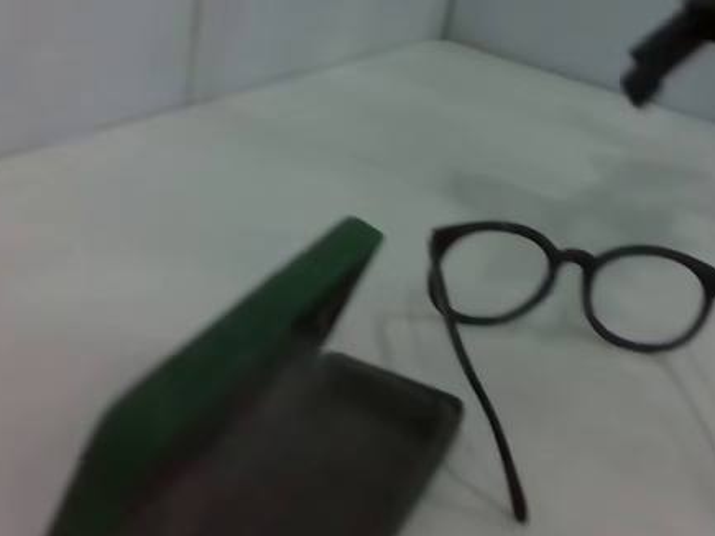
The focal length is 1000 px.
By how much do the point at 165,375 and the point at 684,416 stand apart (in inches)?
10.49

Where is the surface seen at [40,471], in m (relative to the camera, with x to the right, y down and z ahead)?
(-0.107, 0.069, 0.351)

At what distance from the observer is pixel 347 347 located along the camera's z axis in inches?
17.77

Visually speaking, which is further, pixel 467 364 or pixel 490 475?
pixel 467 364

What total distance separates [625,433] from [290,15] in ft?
1.444

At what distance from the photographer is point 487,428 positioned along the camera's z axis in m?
0.414

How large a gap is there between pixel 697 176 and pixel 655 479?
398 millimetres

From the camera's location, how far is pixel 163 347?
0.428m

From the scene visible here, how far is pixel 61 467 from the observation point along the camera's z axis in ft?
1.161

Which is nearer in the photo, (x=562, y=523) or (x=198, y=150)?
(x=562, y=523)

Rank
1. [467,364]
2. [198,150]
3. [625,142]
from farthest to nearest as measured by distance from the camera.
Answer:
[625,142] > [198,150] > [467,364]

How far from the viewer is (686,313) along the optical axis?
1.767 ft

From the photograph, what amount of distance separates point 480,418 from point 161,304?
152mm

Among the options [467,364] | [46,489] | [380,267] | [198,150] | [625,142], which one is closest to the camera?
[46,489]

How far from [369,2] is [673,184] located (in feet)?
0.980

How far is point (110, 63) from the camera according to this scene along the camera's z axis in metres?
0.602

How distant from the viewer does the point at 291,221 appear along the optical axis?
1.831 feet

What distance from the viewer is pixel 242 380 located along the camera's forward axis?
0.303 m

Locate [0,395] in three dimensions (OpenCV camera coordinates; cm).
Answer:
(-13.2, 4.7, 38.4)

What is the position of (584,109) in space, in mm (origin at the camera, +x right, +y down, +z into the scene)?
(196, -137, 854)

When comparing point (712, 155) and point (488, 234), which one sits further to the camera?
point (712, 155)

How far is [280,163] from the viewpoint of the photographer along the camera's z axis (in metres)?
0.631

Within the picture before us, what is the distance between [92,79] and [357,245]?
293 mm
